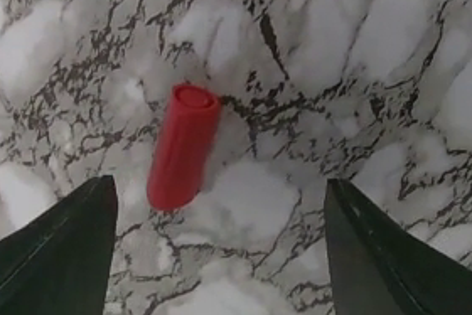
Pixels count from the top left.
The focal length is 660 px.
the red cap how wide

0.5 in

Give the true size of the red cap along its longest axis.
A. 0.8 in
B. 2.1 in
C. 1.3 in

C

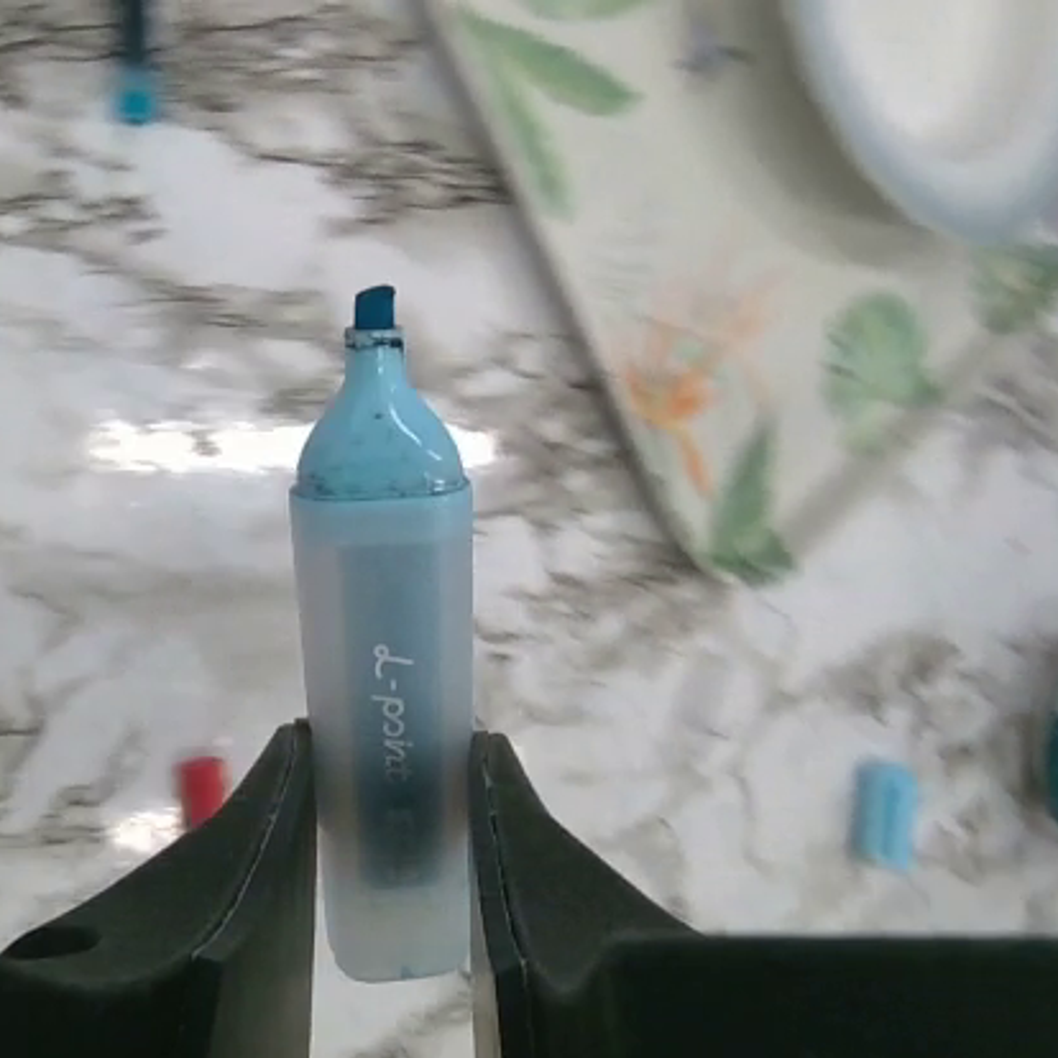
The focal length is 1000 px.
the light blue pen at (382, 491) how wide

0.9 in

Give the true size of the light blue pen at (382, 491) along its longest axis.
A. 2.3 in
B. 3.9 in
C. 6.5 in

B

